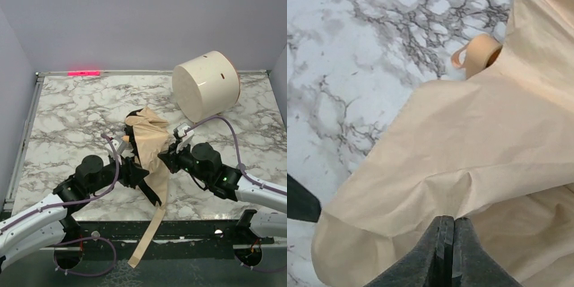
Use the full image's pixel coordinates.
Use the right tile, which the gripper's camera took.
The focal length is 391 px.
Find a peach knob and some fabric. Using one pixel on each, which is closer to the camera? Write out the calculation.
Peach knob: at (480, 50), depth ≈ 30.4 cm
Fabric: at (571, 111), depth ≈ 20.9 cm
Compare the depths: 20.9 < 30.4
Closer to the camera: fabric
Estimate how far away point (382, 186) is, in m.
0.171
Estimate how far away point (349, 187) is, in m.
0.175
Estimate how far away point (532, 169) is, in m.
0.168
